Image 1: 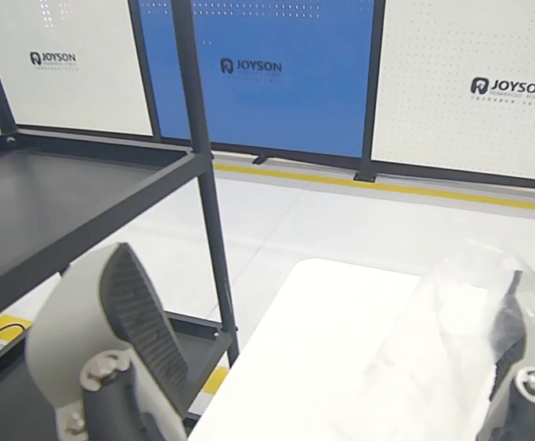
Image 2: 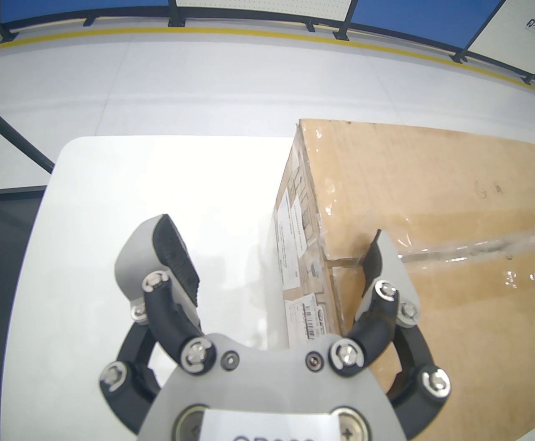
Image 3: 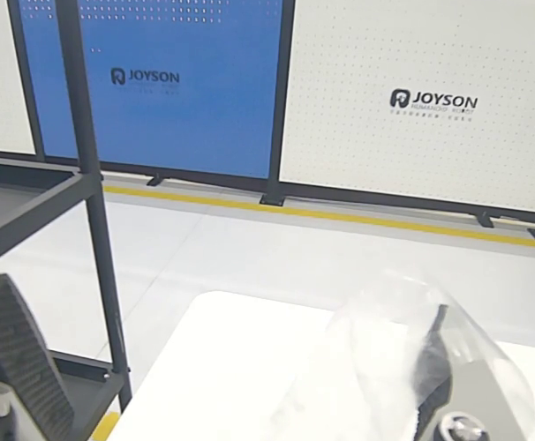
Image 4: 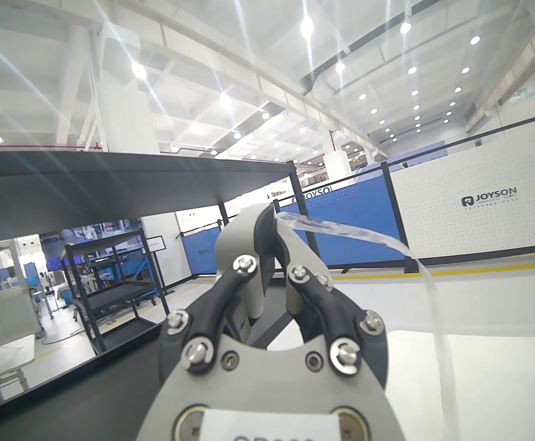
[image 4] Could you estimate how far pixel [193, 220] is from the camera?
4.50 m
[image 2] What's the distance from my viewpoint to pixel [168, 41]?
1.44 m
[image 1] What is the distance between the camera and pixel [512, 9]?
1.79 m
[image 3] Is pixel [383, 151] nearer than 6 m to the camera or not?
Yes
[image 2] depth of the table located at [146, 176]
0.30 m
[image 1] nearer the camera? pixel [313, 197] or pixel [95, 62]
Pixel [313, 197]
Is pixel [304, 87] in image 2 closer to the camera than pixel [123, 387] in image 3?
No
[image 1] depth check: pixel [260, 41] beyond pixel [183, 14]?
Yes
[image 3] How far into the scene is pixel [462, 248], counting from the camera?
2.17 m
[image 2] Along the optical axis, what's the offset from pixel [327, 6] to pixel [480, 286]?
-1.47 m
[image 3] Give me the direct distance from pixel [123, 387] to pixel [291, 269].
1.22 m
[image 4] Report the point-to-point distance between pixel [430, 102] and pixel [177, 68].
6.06 m
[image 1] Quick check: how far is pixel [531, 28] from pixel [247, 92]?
1.60 m
